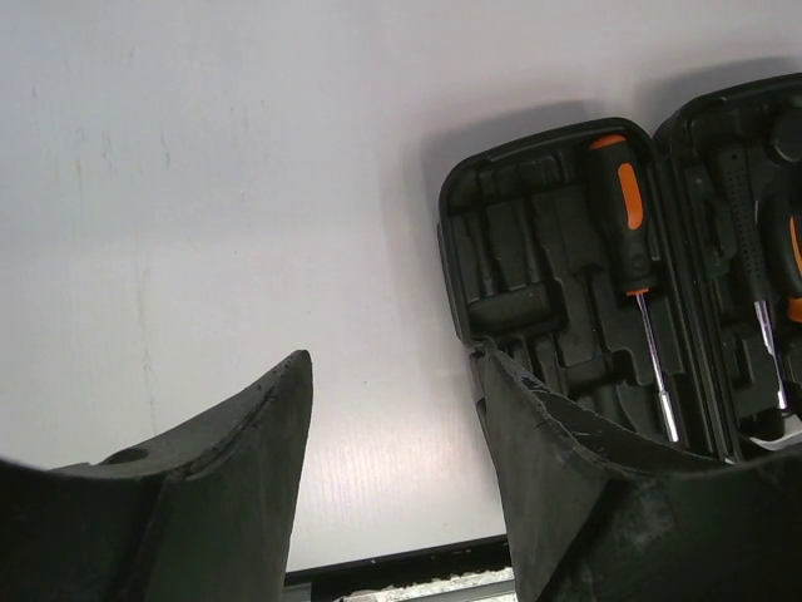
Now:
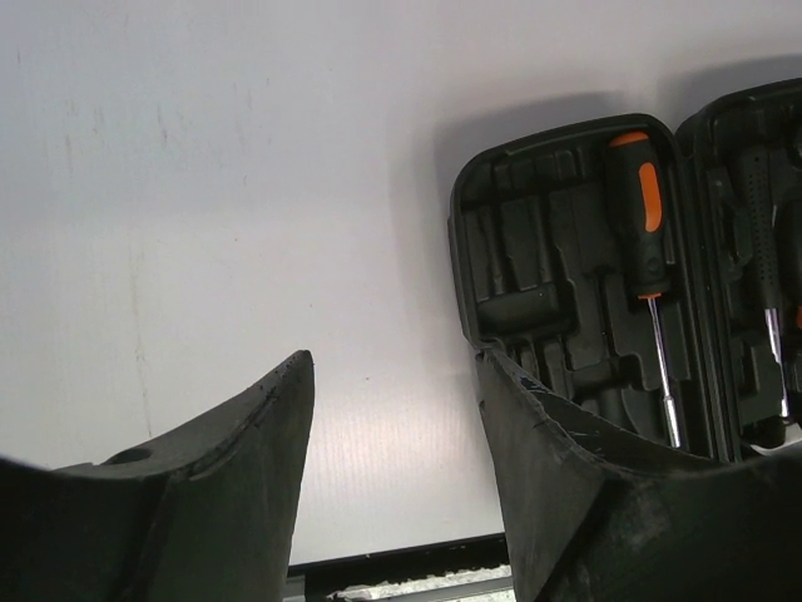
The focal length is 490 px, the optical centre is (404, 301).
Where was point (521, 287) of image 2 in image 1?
[510, 287]
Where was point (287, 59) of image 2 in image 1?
[280, 82]
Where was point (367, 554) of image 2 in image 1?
[372, 559]
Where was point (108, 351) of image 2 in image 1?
[116, 362]
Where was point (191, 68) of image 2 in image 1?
[190, 94]
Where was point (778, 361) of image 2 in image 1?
[772, 353]
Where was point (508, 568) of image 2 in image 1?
[512, 570]
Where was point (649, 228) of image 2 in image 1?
[632, 226]
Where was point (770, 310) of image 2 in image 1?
[759, 303]
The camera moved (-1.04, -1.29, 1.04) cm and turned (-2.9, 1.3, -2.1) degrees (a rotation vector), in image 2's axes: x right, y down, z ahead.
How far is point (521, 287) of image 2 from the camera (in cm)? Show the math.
Same point in image 1: (510, 287)
Lens distortion: small
Without the rotation = (510, 287) rotated by (2.9, -1.3, 2.1) degrees = (500, 266)
Shift in x = 500 − 521 = -21 px
Pixels from centre = 500 − 404 = 96 px
Depth = (focal length × move right − pixels from centre × move ahead) / shift = (490 × (-1.04) − 96 × 1.04) / (-21) = (-509.6 − 99.84) / (-21) = -609.44 / (-21) = 29.0 cm
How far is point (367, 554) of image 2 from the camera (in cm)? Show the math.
Same point in image 1: (372, 559)
Lens distortion: small
Without the rotation = (372, 559) rotated by (2.9, -1.3, 2.1) degrees = (353, 527)
Shift in y = 527 − 554 = -27 px
Pixels from centre = 527 − 301 = 226 px
Depth = (focal length × move down − pixels from centre × move ahead) / shift = (490 × (-1.29) − 226 × 1.04) / (-27) = (-632.1 − 235.04) / (-27) = -867.14 / (-27) = 32.1 cm
